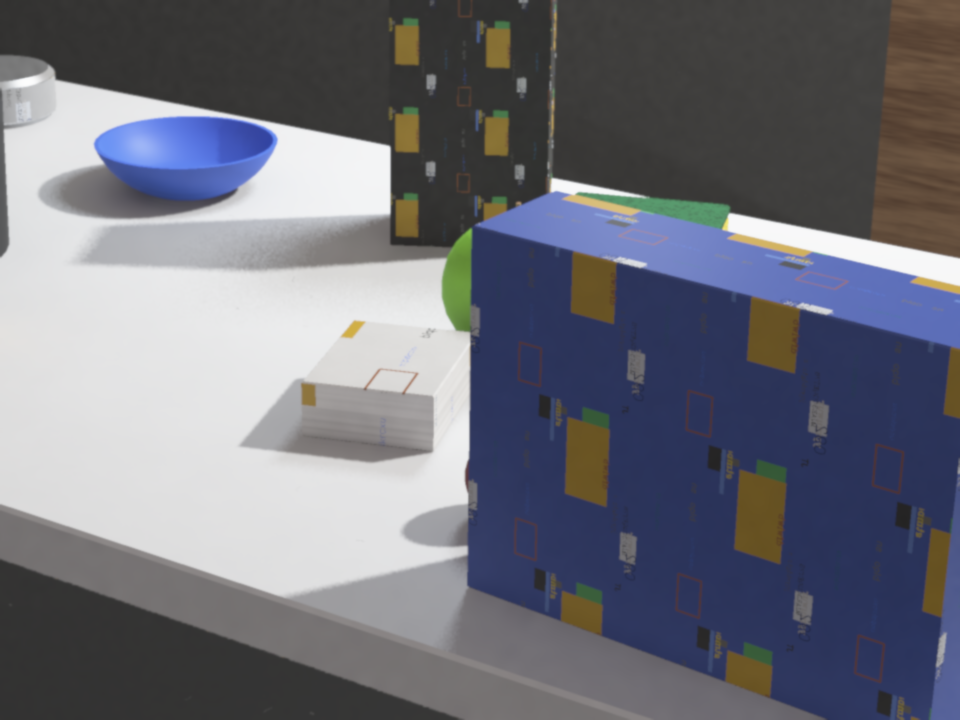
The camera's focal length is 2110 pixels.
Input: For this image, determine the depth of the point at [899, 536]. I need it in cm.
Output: 77.3 cm.
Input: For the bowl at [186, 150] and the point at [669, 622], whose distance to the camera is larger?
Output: The bowl at [186, 150].
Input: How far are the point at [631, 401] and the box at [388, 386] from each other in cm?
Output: 23.4 cm.
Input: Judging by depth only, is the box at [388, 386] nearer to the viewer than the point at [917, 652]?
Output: No.
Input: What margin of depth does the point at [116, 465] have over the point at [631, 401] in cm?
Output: 19.3 cm.
